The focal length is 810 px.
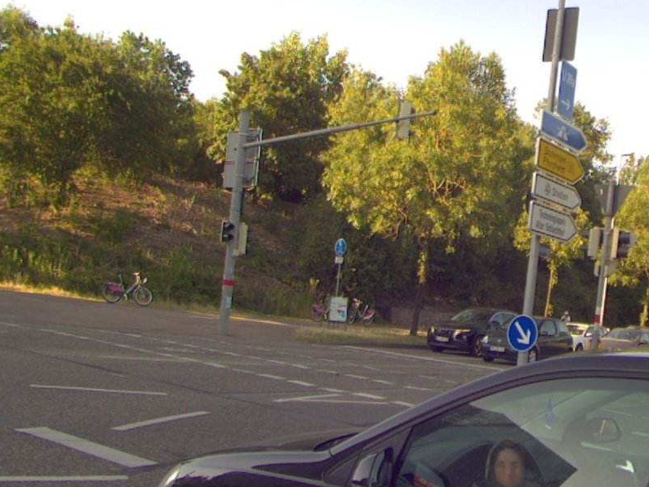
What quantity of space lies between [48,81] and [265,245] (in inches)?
484

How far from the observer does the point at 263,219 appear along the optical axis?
150 feet

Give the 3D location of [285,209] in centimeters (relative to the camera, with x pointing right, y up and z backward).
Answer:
(-201, 181, -4719)

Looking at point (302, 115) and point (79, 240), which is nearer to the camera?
point (79, 240)

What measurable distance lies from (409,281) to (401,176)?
19.0 m

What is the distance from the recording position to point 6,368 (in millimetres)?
10981

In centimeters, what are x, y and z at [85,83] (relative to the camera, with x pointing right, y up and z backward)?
(-963, 630, -3608)

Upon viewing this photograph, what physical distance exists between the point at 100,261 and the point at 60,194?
5.04 m

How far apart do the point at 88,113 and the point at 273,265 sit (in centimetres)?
1048

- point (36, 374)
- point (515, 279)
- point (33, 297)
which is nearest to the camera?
point (36, 374)

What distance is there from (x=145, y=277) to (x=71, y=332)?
1418 centimetres

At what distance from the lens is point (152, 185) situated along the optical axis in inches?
1723

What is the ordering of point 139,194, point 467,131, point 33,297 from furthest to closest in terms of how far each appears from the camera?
point 139,194, point 467,131, point 33,297

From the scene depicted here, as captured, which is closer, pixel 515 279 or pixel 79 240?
pixel 79 240

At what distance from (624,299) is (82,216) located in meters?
46.5

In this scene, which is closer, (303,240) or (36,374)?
(36,374)

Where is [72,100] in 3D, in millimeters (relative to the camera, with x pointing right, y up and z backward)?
(-10231, 5618, -36265)

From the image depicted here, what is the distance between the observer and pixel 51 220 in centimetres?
3785

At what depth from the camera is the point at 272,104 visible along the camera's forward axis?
147ft

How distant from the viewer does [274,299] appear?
35.8m

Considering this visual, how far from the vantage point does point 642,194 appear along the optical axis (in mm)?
45549

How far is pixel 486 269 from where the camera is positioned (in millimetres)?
51684

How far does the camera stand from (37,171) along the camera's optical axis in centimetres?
3670
